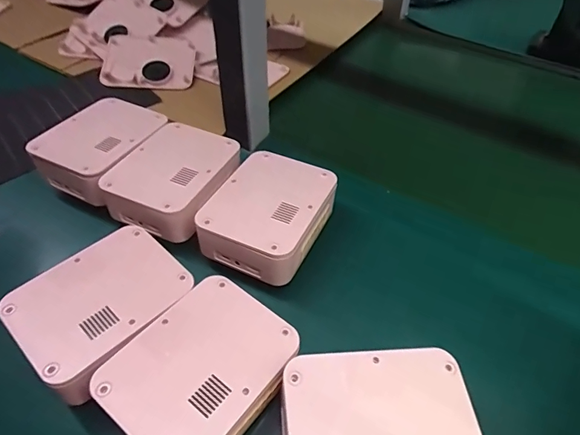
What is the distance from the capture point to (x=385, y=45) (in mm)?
772

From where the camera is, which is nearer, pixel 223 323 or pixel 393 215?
pixel 223 323

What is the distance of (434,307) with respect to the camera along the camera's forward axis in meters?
0.461

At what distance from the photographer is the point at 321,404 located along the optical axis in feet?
0.909

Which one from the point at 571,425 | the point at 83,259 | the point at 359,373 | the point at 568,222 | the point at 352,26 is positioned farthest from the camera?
the point at 352,26

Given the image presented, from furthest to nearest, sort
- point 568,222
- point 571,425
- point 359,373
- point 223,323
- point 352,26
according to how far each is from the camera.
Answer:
point 352,26 > point 568,222 > point 571,425 > point 223,323 > point 359,373

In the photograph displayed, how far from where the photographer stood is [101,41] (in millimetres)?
610

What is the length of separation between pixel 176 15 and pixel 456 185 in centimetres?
48.8

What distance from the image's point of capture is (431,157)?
1.644ft

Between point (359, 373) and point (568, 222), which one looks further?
point (568, 222)

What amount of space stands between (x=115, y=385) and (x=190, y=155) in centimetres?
23.6

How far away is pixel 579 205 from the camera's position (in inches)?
18.05

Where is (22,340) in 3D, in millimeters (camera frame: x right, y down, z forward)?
(-197, 91, 306)

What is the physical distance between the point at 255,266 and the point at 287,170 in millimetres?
110

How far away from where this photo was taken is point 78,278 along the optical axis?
342 mm

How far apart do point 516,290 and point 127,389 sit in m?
0.397

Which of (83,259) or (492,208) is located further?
(492,208)

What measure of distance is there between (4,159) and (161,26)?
0.292m

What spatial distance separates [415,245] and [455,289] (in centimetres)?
6.6

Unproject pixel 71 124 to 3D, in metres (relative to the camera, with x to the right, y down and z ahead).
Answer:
(-0.245, -0.104, 0.465)

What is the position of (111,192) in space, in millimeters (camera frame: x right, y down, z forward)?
(-173, -24, 402)

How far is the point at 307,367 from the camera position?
287mm

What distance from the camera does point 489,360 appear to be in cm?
44.4
